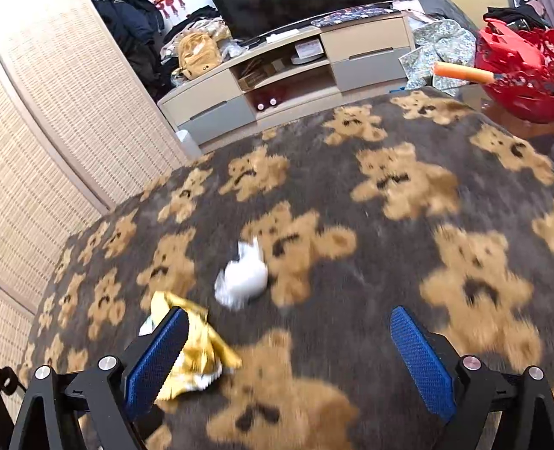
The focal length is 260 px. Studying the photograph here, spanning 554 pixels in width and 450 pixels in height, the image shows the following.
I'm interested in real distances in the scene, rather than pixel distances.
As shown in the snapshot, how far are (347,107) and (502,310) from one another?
1.293 ft

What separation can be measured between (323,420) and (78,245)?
0.719m

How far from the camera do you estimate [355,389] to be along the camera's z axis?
0.480 ft

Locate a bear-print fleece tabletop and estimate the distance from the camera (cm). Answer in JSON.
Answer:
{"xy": [416, 256], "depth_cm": 19.3}

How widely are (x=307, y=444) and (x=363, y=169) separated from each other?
279mm

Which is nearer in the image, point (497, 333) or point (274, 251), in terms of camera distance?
point (497, 333)

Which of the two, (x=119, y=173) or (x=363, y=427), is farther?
(x=119, y=173)

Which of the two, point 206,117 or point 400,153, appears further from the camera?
point 206,117

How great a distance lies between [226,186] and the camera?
391 mm

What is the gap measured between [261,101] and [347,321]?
1.523m

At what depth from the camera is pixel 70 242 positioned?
2.035 ft

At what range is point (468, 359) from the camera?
0.198 feet

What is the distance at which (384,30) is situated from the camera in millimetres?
1009

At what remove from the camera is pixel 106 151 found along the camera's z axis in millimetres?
760

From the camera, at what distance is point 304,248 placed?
250 millimetres

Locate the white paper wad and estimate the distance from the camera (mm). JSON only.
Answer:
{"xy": [243, 278], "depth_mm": 223}

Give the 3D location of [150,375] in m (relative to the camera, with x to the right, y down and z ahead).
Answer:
(-0.044, 0.051, 0.072)

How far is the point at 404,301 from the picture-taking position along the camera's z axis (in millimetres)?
174

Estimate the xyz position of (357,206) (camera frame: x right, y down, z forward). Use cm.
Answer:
(8.1, -2.0, 25.8)
